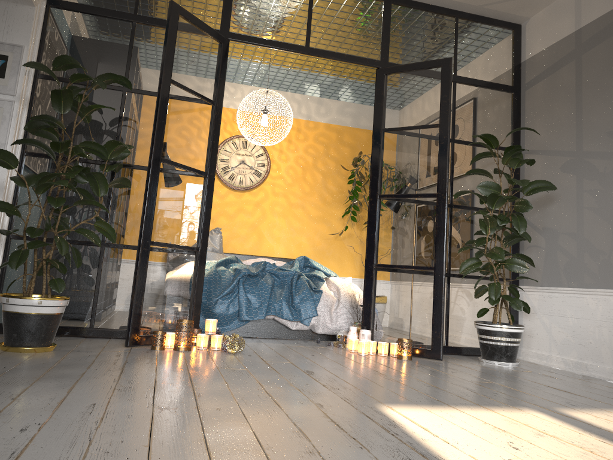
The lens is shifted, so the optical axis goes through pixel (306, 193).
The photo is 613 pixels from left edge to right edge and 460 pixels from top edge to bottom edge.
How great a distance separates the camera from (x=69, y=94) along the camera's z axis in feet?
10.5

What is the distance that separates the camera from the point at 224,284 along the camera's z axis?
4.38 metres

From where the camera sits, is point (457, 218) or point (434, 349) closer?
point (434, 349)

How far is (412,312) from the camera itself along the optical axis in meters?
3.96

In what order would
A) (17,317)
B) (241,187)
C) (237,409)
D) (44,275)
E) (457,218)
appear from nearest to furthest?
(237,409), (17,317), (44,275), (457,218), (241,187)

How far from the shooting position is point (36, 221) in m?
3.64

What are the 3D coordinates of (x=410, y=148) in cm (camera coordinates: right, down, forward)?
(83, -36, 422)

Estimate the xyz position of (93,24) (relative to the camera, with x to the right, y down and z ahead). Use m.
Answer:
(-1.58, -1.25, 3.92)

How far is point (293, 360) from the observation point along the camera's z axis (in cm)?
329

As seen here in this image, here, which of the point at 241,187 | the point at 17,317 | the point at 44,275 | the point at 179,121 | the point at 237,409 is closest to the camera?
the point at 237,409

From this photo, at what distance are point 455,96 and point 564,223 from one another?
1389 mm

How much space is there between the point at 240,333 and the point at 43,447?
301 cm

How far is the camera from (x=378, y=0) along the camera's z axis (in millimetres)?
4579

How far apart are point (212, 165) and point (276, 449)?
268cm

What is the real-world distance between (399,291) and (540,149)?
1742 mm

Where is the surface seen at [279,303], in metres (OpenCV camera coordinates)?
(-0.22, 0.90, 4.36)

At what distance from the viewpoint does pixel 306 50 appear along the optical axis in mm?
4324

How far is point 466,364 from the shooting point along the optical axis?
12.3 ft

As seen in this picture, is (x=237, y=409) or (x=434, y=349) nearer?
(x=237, y=409)

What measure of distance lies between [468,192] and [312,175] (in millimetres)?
3211

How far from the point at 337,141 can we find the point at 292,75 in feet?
3.84

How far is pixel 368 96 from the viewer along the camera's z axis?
702 cm

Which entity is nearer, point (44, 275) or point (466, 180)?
point (44, 275)
